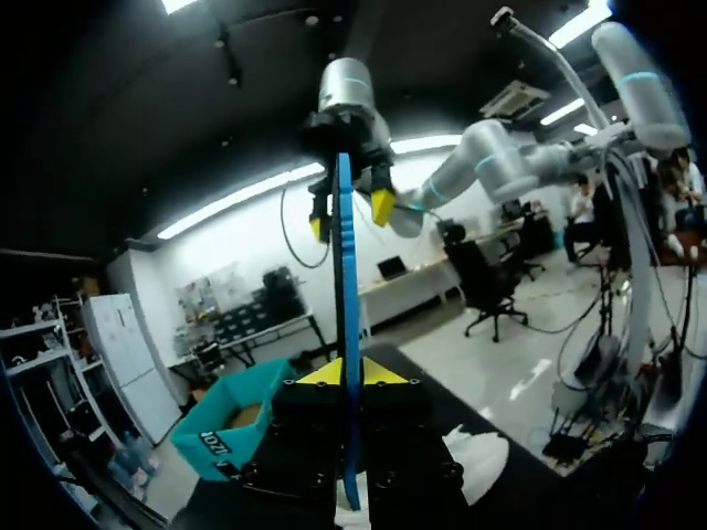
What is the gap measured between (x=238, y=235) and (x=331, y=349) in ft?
6.977

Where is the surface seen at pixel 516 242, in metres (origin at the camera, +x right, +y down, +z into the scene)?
(2.762, -0.491, 3.268)

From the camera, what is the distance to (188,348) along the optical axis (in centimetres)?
283.0

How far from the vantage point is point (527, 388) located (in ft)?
3.369

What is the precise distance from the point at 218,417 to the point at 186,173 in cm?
346.9

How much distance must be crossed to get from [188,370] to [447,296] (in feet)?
14.378

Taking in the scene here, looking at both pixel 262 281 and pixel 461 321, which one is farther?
pixel 262 281

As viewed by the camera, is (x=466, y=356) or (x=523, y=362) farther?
(x=466, y=356)

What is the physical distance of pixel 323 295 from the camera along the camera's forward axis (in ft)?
10.474

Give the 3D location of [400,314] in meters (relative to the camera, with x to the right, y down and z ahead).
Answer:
(0.694, 0.648, 3.435)

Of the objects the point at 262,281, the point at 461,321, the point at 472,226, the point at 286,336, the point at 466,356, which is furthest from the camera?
the point at 472,226

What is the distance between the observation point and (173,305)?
2886mm

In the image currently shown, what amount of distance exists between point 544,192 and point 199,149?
234.18 inches

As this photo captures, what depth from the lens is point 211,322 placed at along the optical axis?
2904 millimetres

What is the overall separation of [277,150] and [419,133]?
85.77 inches

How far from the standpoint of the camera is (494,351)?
1.624 m

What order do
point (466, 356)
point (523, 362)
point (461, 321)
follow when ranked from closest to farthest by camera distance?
point (523, 362) < point (466, 356) < point (461, 321)

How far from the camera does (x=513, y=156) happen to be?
35.6 cm

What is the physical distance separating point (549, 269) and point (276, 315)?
3868 mm

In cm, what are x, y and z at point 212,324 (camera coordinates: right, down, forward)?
(-207.6, 77.6, 291.0)

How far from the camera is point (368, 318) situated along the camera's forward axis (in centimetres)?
337.1

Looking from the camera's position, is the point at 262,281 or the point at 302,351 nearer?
the point at 262,281

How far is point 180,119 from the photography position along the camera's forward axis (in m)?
1.615
